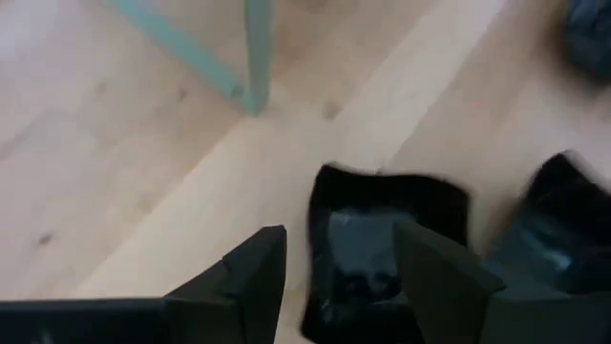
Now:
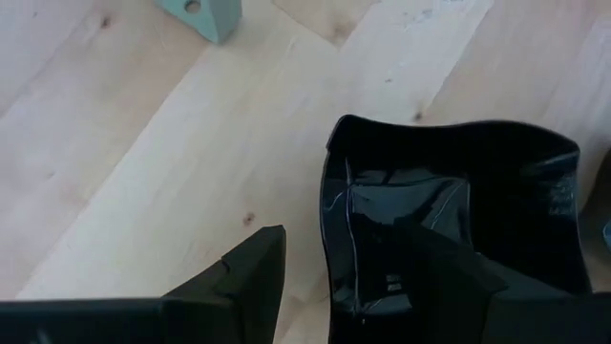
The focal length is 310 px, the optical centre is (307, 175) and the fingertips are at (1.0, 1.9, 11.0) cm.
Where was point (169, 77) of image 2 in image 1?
[218, 134]
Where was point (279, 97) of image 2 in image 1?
[289, 152]
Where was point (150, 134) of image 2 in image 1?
[199, 170]
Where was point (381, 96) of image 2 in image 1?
[357, 153]
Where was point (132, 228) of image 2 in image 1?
[178, 233]
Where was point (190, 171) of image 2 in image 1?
[224, 198]
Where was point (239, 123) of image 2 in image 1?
[260, 168]
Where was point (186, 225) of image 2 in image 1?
[216, 235]
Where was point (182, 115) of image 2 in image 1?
[223, 159]
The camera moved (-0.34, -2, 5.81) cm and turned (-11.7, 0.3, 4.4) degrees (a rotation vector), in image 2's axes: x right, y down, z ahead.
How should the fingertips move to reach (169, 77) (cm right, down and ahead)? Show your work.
In image 1: (218, 134)
Lens distortion: small
Without the rotation = (218, 134) rotated by (11.7, -0.3, -4.4) degrees = (206, 74)
Shift in x = 206 - 169 = 37 px
Pixels from centre = 206 - 307 = -101 px
Depth = (focal length * move right - pixels from centre * move ahead) / shift = (310 * (-0.34) - (-101) * 5.81) / 37 = (-105.4 - (-586.81)) / 37 = 481.41 / 37 = 13.0 cm
Right of the camera = (x - centre x) * depth / focal length = (169 - 307) * 13.0 / 310 = -5.8 cm
Down from the camera = (y - centre y) * depth / focal length = (77 - 175) * 13.0 / 310 = -4.1 cm
From the fingertips = (right, down, depth) - fingertips = (-5.8, -4.1, 13.0) - (1.0, 1.9, 11.0) = (-6.8, -6.0, 2.0) cm
Between the fingers? no
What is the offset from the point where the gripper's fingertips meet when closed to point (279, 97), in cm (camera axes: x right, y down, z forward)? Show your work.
In image 1: (289, 152)
Lens distortion: small
Without the rotation = (289, 152) rotated by (11.7, -0.3, -4.4) degrees = (282, 88)
Shift in y = 88 - 97 = -9 px, too small to triangulate
Depth ~ 13.4 cm
Right of the camera = (x - centre x) * depth / focal length = (279 - 307) * 13.4 / 310 = -1.2 cm
Down from the camera = (y - centre y) * depth / focal length = (97 - 175) * 13.4 / 310 = -3.4 cm
From the fingertips = (right, down, depth) - fingertips = (-1.2, -3.4, 13.4) - (1.0, 1.9, 11.0) = (-2.2, -5.3, 2.4) cm
Between the fingers? no
